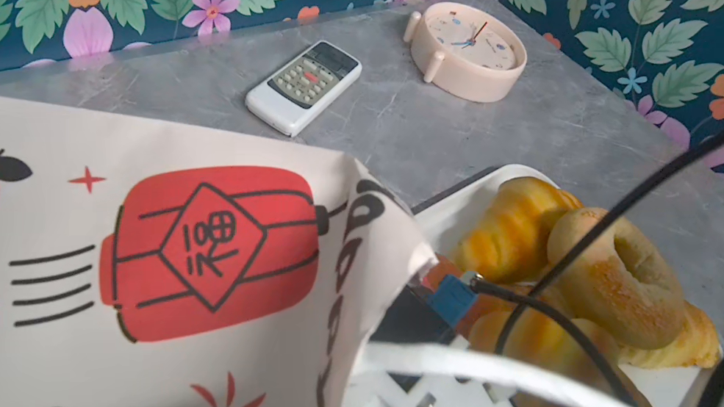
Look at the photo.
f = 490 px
1. Tell me if the white remote would slide into a 1 inch opening without touching the sides. Reply YES or NO.
NO
2. Of the cream alarm clock and the white remote, which has the smaller depth?
the white remote
